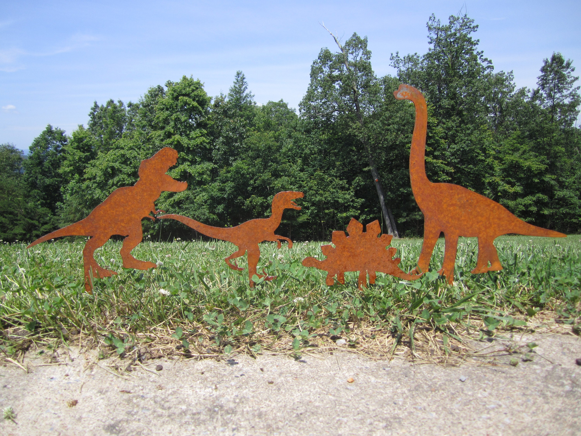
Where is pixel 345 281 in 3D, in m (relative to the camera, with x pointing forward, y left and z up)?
(3.33, -0.47, -0.55)

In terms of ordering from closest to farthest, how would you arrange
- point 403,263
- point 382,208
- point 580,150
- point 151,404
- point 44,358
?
point 151,404
point 44,358
point 403,263
point 382,208
point 580,150

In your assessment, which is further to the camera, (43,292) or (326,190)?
(326,190)

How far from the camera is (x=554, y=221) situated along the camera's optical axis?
27.8m

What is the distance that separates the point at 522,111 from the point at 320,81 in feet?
72.2

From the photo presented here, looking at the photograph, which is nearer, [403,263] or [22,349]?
[22,349]

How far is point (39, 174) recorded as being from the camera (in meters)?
37.4

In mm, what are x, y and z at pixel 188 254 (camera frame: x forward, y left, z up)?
(5016, 1334, -482)

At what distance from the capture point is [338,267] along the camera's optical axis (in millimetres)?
3188

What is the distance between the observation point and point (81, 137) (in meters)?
32.6

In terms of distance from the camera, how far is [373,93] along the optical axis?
21.5m

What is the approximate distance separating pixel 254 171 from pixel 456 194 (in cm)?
1948

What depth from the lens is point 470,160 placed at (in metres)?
24.9

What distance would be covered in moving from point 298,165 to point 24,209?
16.1 meters

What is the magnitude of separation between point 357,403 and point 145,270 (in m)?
2.55

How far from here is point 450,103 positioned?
77.3 ft

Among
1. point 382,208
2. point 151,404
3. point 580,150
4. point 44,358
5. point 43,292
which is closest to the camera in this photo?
point 151,404

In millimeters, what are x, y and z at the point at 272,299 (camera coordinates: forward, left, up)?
(2863, 135, -609)

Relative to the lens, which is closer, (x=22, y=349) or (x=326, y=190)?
(x=22, y=349)

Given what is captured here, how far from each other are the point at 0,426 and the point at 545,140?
1307 inches

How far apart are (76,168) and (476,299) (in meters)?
36.1

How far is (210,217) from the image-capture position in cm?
2116

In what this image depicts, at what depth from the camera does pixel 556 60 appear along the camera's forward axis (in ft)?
92.6
